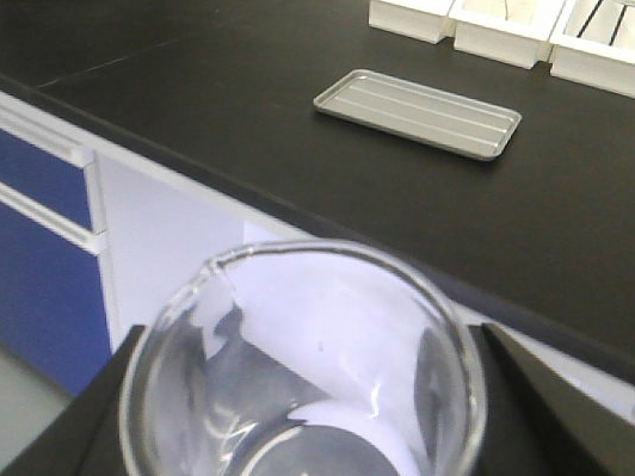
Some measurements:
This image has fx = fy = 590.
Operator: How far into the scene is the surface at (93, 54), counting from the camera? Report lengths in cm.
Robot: Estimated at 82.3 cm.
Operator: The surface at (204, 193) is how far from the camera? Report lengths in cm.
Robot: Roughly 63.1 cm.
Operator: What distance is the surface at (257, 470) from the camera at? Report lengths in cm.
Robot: Approximately 12.2 cm.
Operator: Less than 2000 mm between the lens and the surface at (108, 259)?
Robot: yes
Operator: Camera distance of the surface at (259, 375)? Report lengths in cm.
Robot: I'd estimate 12.2 cm.
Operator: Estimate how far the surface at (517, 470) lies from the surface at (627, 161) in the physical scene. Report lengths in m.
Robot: I get 0.714 m.
